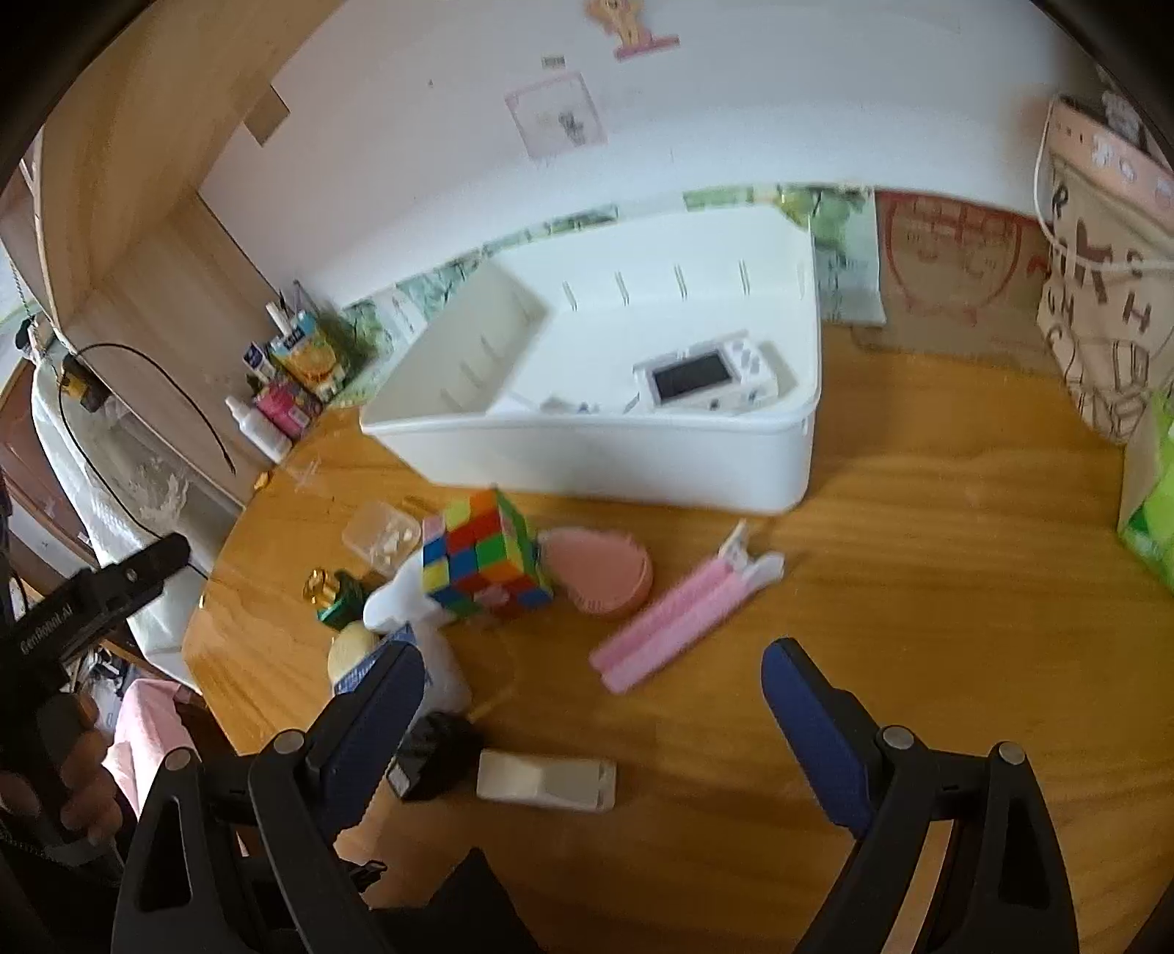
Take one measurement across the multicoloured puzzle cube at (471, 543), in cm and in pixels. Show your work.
Real span ≈ 7.1 cm
Endpoints: (456, 501), (498, 616)
Apparent span = √((498 - 456)² + (616 - 501)²) = 122 px
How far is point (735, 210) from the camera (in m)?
0.29
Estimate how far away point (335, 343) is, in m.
0.57
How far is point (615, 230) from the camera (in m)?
0.34
